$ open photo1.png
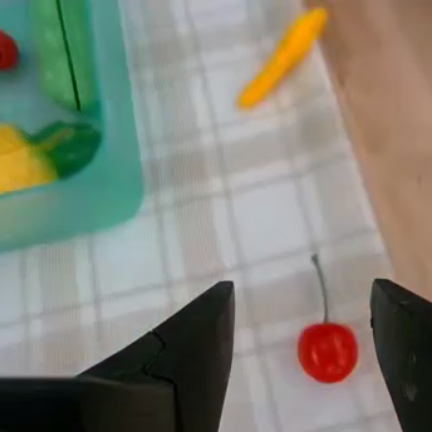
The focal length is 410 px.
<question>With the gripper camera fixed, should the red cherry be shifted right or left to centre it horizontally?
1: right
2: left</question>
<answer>2</answer>
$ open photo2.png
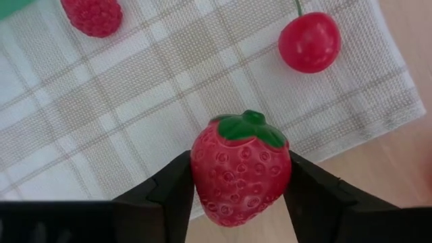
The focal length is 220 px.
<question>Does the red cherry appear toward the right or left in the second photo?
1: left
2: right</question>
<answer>2</answer>
